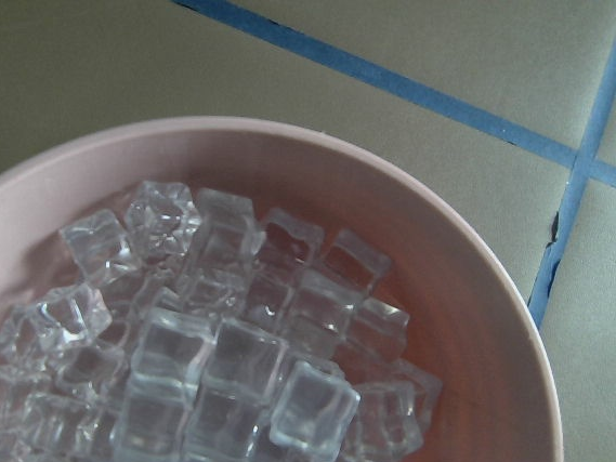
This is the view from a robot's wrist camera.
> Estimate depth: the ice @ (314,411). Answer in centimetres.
17.8 centimetres
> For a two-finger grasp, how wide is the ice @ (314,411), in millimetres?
26 millimetres
